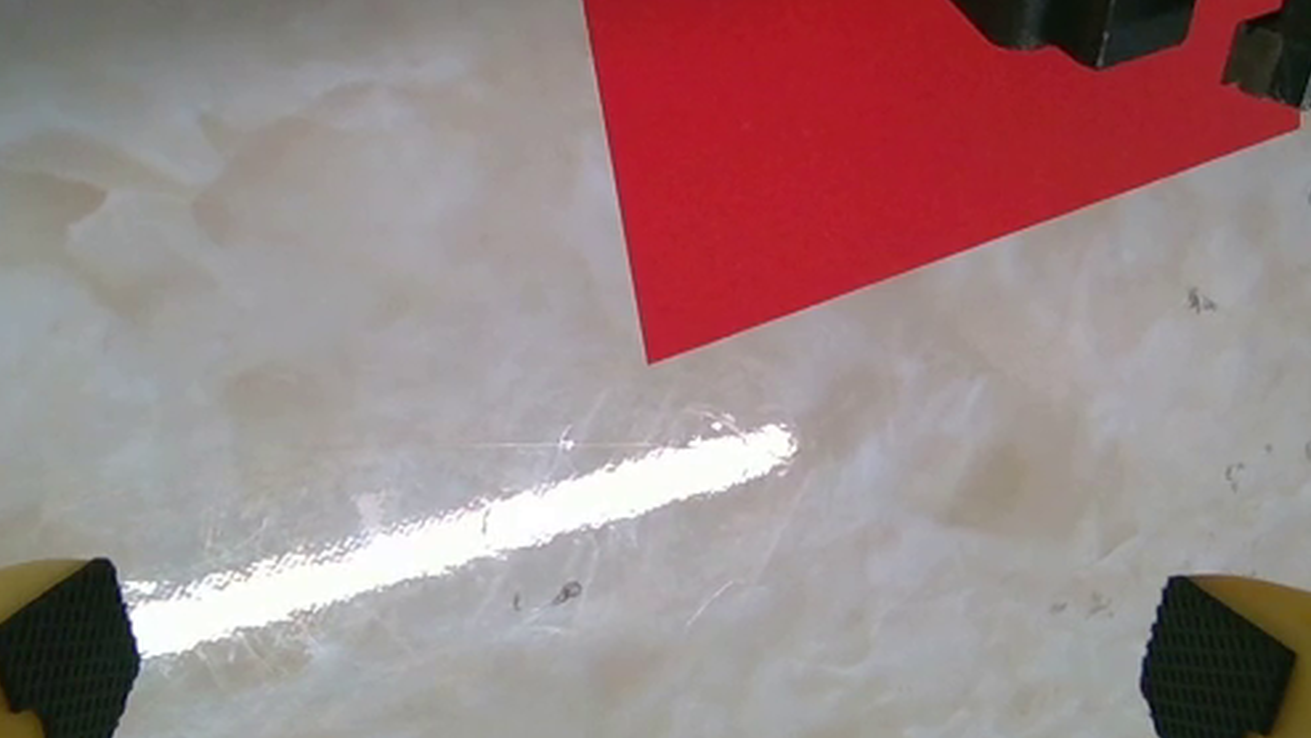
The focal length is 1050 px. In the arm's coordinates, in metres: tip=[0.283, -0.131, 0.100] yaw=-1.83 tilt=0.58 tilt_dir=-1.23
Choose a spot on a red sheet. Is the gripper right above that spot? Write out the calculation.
Red sheet: pixel (816, 131)
Where the gripper would land: (378, 381)
Offset right in the image ≈ 0.086 m
Offset up in the image ≈ 0.040 m
Image right, in the arm's axes = (cos(yaw), sin(yaw)) = (cos(-1.83), sin(-1.83)) = (-0.256, -0.967)
Image up, in the arm's axes = (-sin(yaw), cos(yaw)) = (0.967, -0.256)
Move = offset right * image right + offset up * image up = 0.086 * (-0.256, -0.967) + 0.040 * (0.967, -0.256) = (0.017, -0.093) m
Target = tip + move = (0.283, -0.131) + (0.017, -0.093) = (0.300, -0.224) m
Distance to move = sqrt(0.017^2 + (-0.093)^2) = 0.095 m
Lined up (within 0.02 m)? 0.095 >= 0.02, so no
